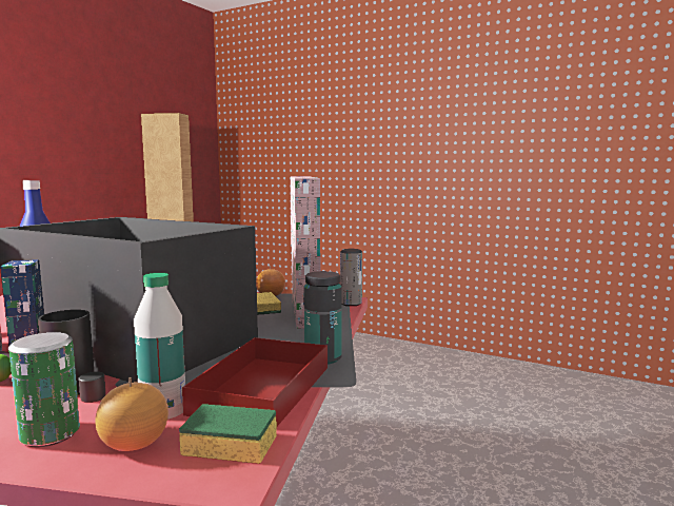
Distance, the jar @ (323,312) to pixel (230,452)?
Roughly 31.0 cm
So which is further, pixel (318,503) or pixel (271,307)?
Pixel (318,503)
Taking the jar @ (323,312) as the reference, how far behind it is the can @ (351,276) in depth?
Roughly 37.0 cm
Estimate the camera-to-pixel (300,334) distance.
Roughly 101.0 cm
